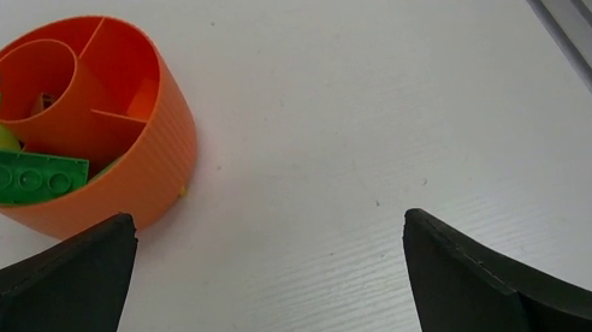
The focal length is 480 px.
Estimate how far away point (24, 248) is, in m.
0.366
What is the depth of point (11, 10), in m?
0.508
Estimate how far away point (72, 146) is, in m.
0.297
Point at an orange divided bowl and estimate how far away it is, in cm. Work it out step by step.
Location: (88, 90)
Edges: (7, 128), (194, 128)
Apparent span = 194 - 7 = 187 px
Physical span ≈ 11.7 cm
Distance from the camera = focal length × physical span / apparent span = 480 × 11.7 / 187 = 30.0 cm
